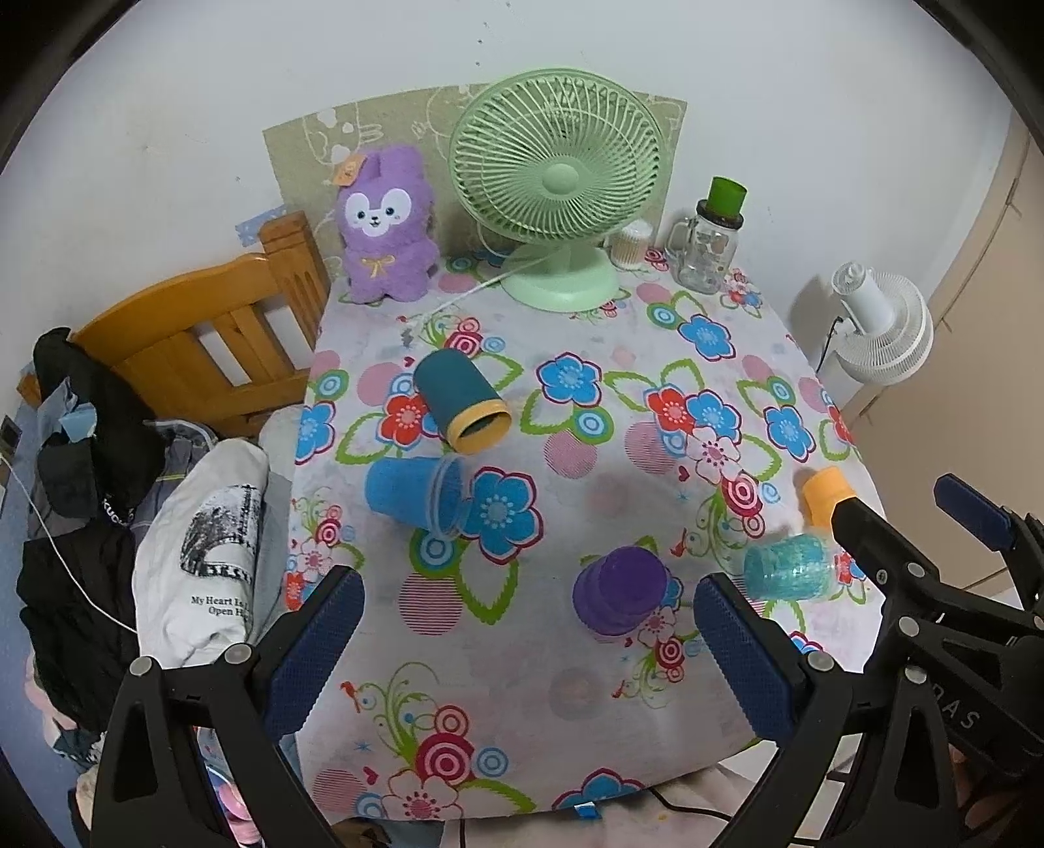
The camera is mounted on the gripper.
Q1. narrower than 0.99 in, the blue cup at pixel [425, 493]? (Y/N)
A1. N

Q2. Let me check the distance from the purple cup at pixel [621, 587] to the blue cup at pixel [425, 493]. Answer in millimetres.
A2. About 166 mm.

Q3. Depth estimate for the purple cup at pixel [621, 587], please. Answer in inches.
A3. The purple cup at pixel [621, 587] sits about 10.5 in away.

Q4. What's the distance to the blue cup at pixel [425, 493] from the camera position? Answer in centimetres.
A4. That's 31.2 cm.

